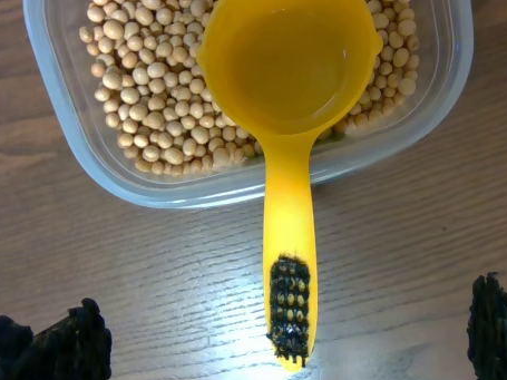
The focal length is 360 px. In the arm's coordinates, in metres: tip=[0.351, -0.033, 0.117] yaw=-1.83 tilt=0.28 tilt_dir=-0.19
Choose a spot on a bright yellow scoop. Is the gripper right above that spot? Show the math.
Bright yellow scoop: at (286, 133)
Spot straight below the gripper: (280, 269)
Offset right in the image ≈ 0.002 m
Offset up in the image ≈ 0.053 m
Image right, in the arm's axes = (cos(yaw), sin(yaw)) = (cos(-1.83), sin(-1.83)) = (-0.256, -0.967)
Image up, in the arm's axes = (-sin(yaw), cos(yaw)) = (0.967, -0.256)
Move = offset right × image right + offset up × image up = 0.002 × (-0.256, -0.967) + 0.053 × (0.967, -0.256) = (0.051, -0.016) m
Goal = tip + move = (0.351, -0.033) + (0.051, -0.016) = (0.402, -0.049) m
Distance to move = √(0.051² + (-0.016)²) = 0.053 m
Lined up (within 0.02 m)? 0.053 ≥ 0.02, so no
